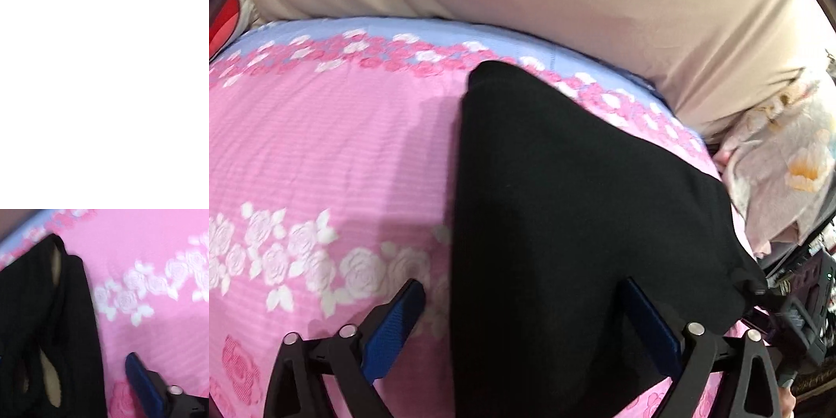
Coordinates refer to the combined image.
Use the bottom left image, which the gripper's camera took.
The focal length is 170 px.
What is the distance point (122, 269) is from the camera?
0.165 metres

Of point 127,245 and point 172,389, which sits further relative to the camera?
point 127,245

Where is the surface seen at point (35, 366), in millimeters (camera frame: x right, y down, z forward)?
(-54, 43, 121)

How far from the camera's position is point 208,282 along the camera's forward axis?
12.3cm

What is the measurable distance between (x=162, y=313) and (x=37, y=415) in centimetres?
12.3

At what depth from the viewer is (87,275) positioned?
0.594 feet

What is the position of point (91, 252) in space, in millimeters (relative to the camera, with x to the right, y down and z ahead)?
(-15, -77, 201)

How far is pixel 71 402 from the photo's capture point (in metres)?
0.105

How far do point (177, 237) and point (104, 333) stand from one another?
131mm

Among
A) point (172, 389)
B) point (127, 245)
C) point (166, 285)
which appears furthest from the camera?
point (127, 245)

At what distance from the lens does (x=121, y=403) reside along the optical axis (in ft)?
0.339

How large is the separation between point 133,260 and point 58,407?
151 mm

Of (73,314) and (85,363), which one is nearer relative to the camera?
(85,363)

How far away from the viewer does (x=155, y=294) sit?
13.7cm

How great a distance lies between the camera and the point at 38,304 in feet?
0.478

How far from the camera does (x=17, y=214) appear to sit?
340 mm

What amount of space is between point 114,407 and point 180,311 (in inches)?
3.33
